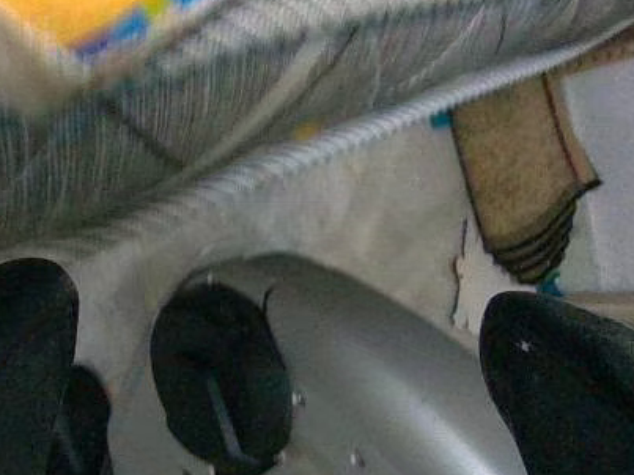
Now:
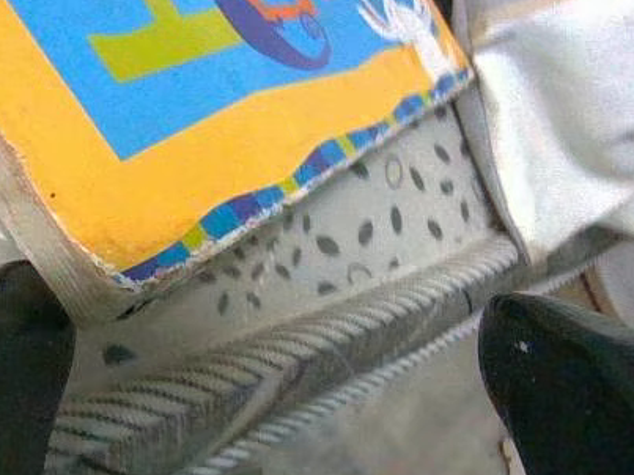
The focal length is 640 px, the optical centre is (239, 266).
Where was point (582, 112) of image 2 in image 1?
out of view
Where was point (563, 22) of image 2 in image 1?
out of view
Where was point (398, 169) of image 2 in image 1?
out of view
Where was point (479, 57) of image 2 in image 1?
out of view
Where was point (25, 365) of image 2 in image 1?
on the gripper
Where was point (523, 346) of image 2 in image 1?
on the gripper
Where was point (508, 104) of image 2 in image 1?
out of view
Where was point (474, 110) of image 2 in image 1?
out of view
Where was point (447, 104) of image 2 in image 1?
out of view
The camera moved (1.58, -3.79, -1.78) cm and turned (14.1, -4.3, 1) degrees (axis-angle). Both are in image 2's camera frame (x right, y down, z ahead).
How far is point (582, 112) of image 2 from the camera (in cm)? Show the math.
In image 1: out of view, so can't triangulate
Estimated depth ~ 20.8 cm
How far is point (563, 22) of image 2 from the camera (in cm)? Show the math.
In image 1: out of view, so can't triangulate
Estimated depth ~ 19.7 cm
